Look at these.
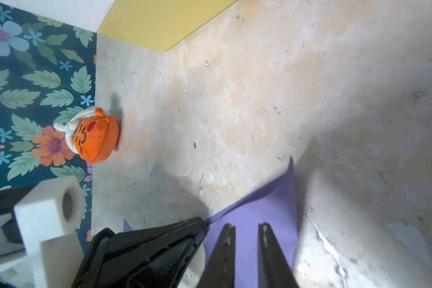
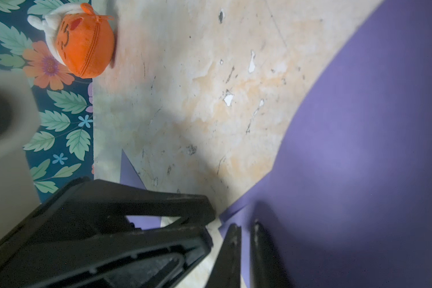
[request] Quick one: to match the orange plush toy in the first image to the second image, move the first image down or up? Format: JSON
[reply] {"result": "up"}
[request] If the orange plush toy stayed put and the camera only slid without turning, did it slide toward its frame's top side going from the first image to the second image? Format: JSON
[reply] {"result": "no"}
